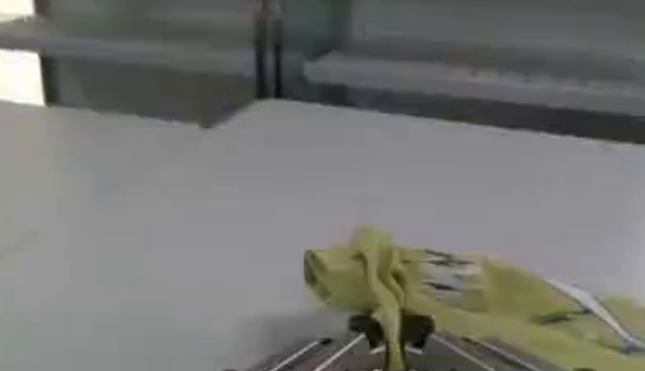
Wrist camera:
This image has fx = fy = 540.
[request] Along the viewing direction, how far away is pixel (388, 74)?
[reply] Close to 44.9 in.
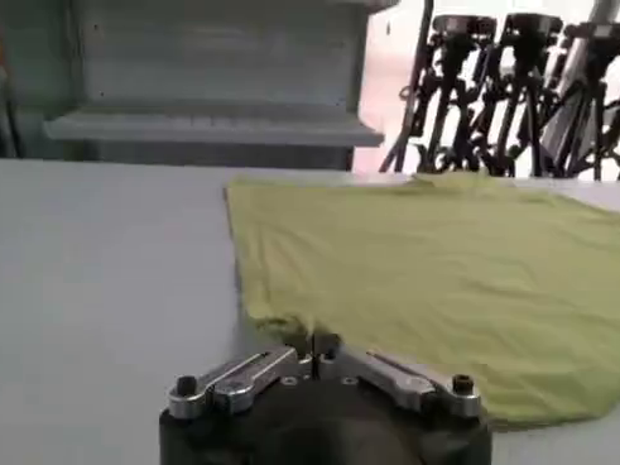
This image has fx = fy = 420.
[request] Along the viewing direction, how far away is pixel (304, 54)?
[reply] Close to 54.7 in.
